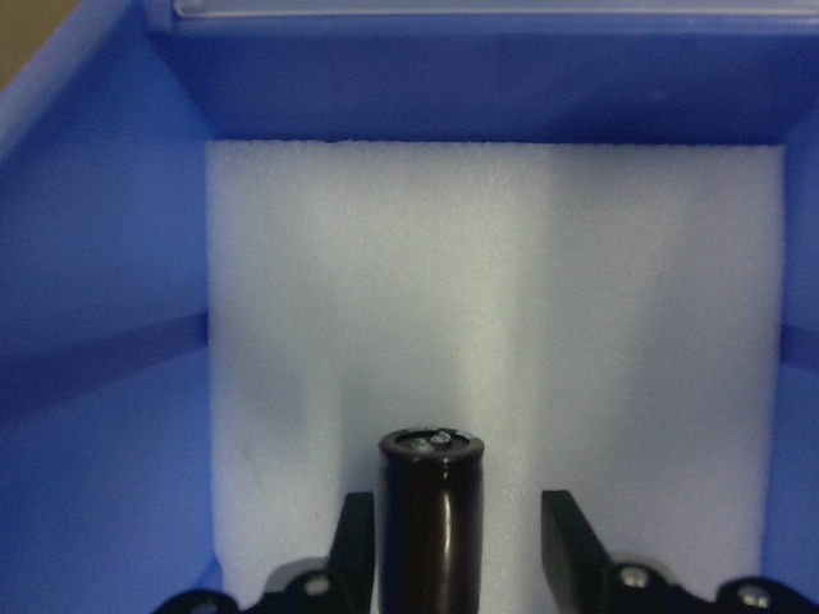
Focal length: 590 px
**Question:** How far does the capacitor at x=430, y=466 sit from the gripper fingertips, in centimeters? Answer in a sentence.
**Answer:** The gap from the gripper tips to the capacitor at x=430, y=466 is around 1.7 centimeters.

